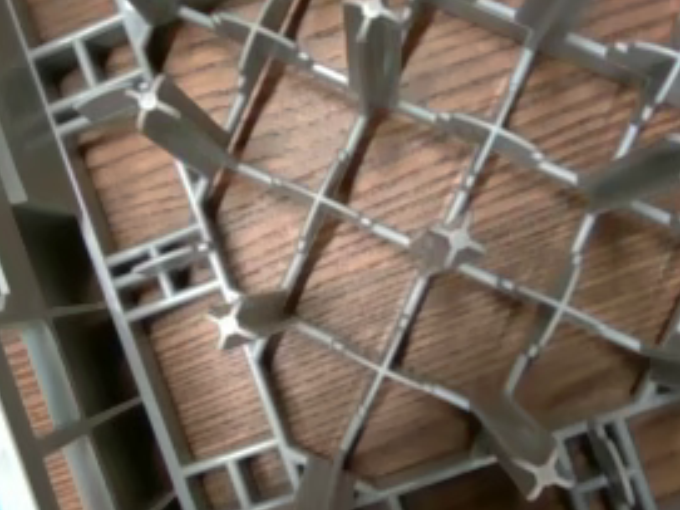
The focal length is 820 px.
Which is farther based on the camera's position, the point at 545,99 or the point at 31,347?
the point at 545,99

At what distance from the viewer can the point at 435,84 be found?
26.7 centimetres

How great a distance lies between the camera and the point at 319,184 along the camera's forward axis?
261 mm

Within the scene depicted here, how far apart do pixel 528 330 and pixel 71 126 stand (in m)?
0.160

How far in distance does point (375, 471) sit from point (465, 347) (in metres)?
0.049

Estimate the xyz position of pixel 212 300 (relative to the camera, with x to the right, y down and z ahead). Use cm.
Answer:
(-4.3, 1.5, 26.6)

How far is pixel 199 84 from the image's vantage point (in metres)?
0.269

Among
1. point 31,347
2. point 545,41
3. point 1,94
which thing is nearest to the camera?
point 31,347

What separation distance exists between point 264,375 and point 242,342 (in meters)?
0.020

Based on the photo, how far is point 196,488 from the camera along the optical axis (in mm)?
262

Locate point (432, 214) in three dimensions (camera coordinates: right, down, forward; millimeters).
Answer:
(29, -12, 265)

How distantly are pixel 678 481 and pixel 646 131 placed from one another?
0.108 m

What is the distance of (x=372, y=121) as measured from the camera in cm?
26.6

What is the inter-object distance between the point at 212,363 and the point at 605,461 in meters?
0.127

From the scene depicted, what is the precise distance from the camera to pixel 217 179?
10.34 inches

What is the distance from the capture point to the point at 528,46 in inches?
10.01

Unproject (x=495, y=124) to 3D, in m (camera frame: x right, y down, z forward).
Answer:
(0.046, -0.039, 0.256)

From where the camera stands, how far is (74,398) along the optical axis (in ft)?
0.674

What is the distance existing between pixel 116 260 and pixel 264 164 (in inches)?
2.25

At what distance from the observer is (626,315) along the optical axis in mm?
260

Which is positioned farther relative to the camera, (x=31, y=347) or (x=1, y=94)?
(x=1, y=94)

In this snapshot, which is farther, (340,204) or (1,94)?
(340,204)

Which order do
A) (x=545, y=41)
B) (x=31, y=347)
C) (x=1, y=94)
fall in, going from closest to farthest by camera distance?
(x=31, y=347) < (x=1, y=94) < (x=545, y=41)
